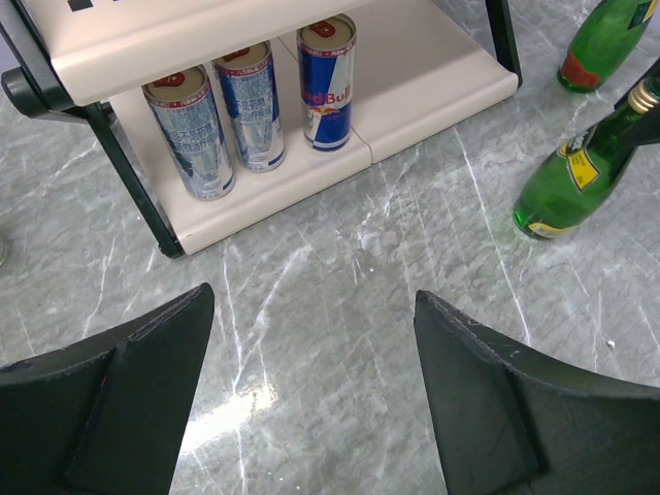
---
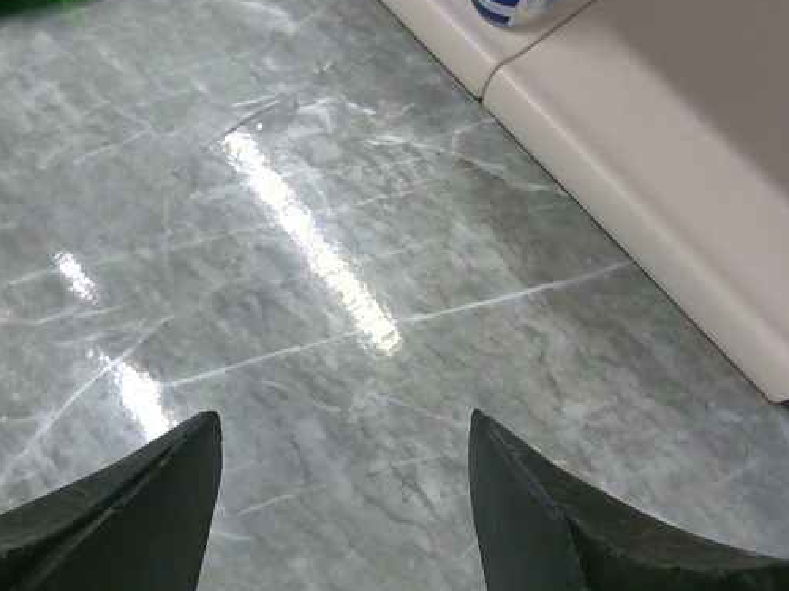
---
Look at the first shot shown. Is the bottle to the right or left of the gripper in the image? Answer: Right.
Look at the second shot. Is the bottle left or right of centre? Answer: Right.
